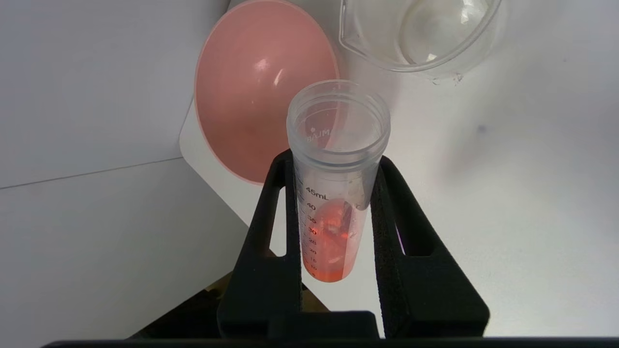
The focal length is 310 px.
| farther target (the red tube at <333, 193>, pixel <274, 46>) | pixel <274, 46> |
| farther item, pixel <461, 144> vs pixel <56, 332> | pixel <56, 332> |
| closer one (pixel <258, 33>, pixel <113, 127>) | pixel <258, 33> |
